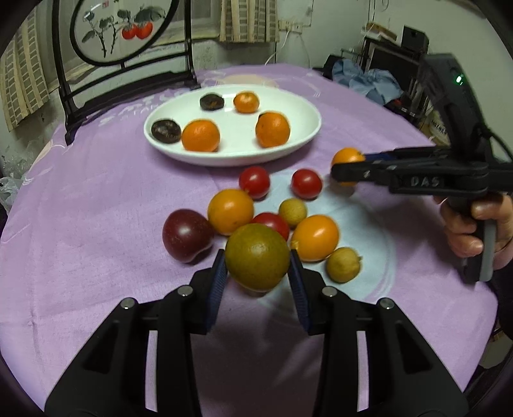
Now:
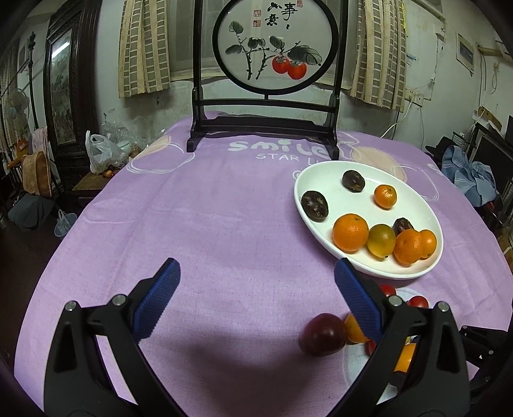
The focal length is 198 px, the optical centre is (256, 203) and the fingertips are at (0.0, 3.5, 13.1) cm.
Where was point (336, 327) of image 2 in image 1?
[193, 221]
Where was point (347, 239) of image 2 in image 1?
[193, 141]
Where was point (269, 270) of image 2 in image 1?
[131, 199]
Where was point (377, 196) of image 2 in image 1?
[237, 105]
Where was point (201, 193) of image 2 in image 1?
[75, 168]
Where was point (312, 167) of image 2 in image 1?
[165, 105]
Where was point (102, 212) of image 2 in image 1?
[11, 229]
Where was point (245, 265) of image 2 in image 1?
[111, 205]
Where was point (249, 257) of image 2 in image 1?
[114, 197]
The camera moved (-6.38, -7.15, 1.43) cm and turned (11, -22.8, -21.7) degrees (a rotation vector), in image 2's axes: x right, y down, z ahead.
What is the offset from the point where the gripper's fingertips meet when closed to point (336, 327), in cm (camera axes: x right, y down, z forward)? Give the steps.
Same point in image 1: (193, 221)
Lens distortion: too large to triangulate
Estimated depth ≈ 12.5 cm
Right of the camera ≈ 6.4 cm
Down from the camera ≈ 9.8 cm
Offset = (right, down, depth) − fingertips = (6.4, 9.8, 12.5) − (0.0, 3.5, 13.1) = (6.4, 6.3, -0.6) cm
Between the fingers? no
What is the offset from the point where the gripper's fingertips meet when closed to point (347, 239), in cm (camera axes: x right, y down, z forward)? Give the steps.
Same point in image 1: (193, 141)
Lens distortion: too large to triangulate
Estimated depth ≈ 20.1 cm
Right of the camera ≈ 10.1 cm
Down from the camera ≈ 4.0 cm
Offset = (right, down, depth) − fingertips = (10.1, 4.0, 20.1) − (0.0, 3.5, 13.1) = (10.1, 0.5, 7.0) cm
Between the fingers? no
